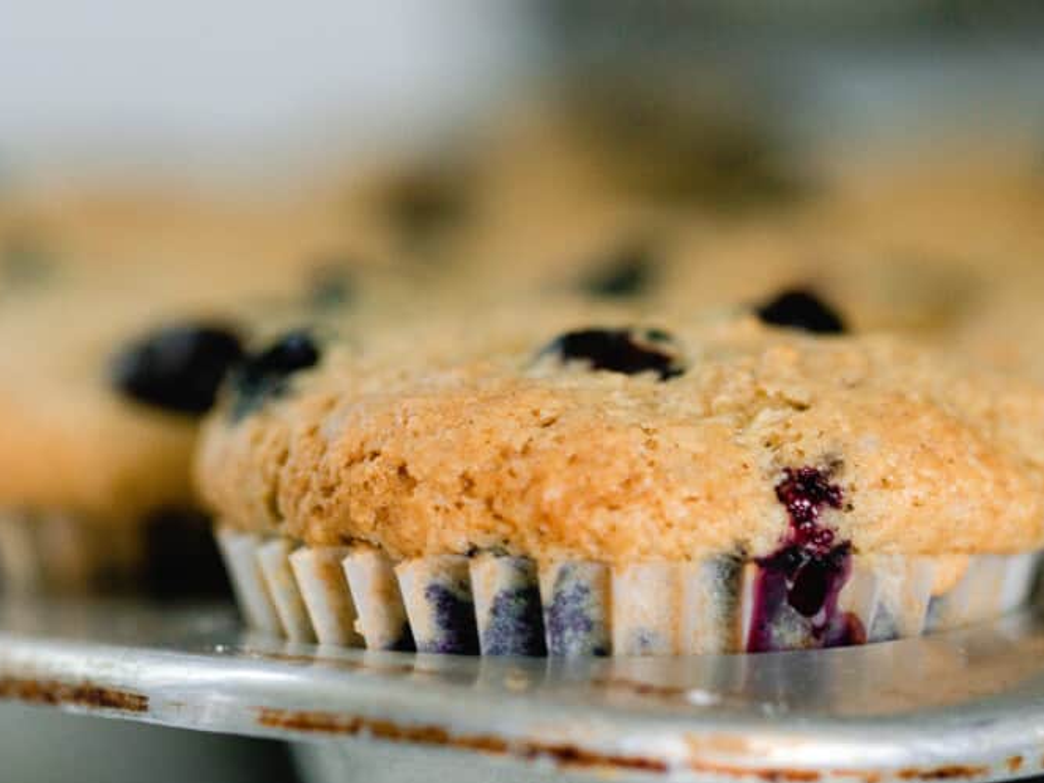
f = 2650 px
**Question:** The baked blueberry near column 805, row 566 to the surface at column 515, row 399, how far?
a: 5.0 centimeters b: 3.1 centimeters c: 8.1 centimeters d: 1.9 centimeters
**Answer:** b: 3.1 centimeters

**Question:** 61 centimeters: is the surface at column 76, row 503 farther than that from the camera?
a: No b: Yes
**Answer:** a: No

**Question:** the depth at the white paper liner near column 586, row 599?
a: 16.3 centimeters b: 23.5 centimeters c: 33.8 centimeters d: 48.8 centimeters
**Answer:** b: 23.5 centimeters

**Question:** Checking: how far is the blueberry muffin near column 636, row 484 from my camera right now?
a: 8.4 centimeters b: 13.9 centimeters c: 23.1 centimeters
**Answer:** c: 23.1 centimeters

